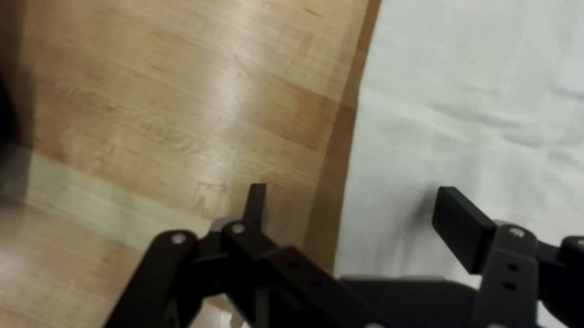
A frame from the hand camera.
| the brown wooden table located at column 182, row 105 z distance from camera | 163 millimeters |
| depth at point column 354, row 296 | 78 millimeters |
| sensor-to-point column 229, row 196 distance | 166 millimeters |
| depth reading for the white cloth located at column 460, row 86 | 161 millimeters |
